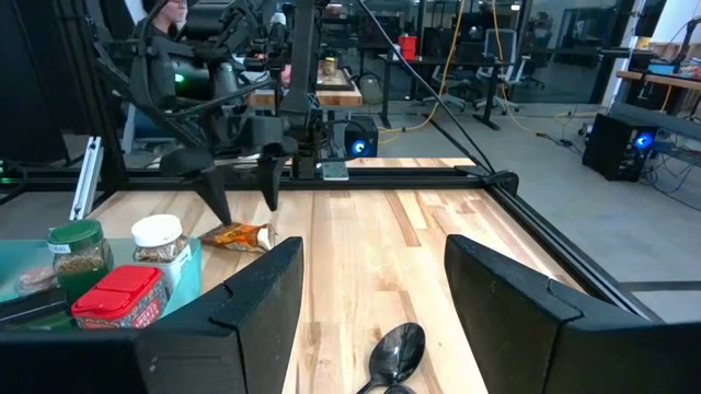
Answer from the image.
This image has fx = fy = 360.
Input: Which way must the packet at (239,235) move to reach the green-lidded jar at (75,246), left or right?
Output: left
Input: quick one: does the packet at (239,235) move right or left to get to the red-lidded box at (121,296)?
Output: left
Input: Would the white-lidded jar at (159,243) come within reach after the fingertips travel 10 in straight toward it? Yes or no?
Output: No.
Input: On screen, relative to the packet at (239,235), is the red-lidded box at (121,296) up or down?
Output: down
Input: Would getting the red-lidded box at (121,296) to the packet at (239,235) involve moving it closer to the camera or farther from the camera?
Output: farther
